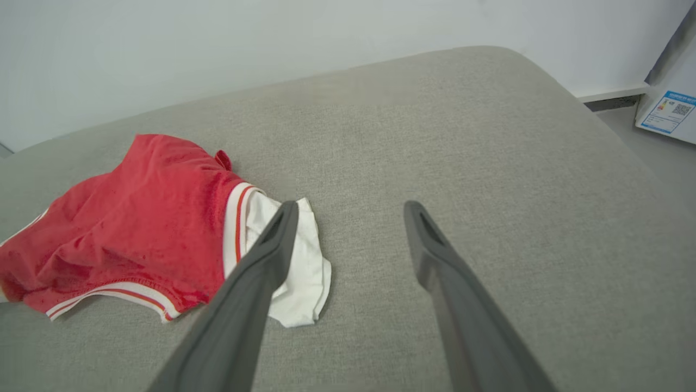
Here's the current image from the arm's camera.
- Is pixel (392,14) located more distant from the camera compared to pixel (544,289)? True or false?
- True
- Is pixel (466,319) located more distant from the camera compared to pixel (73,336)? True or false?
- False
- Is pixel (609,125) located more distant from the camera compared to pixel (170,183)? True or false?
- True
